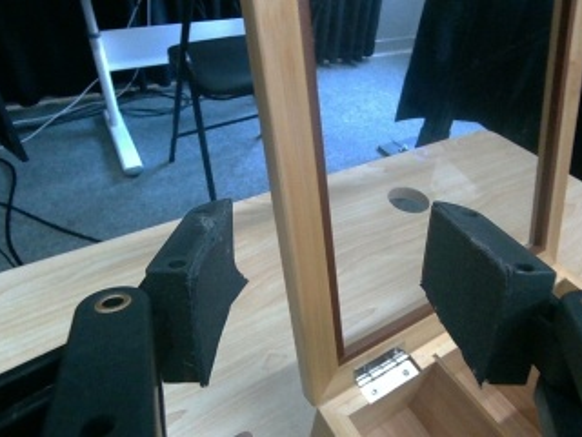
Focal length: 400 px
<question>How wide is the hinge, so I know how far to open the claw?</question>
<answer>approximately 1.8 centimetres</answer>
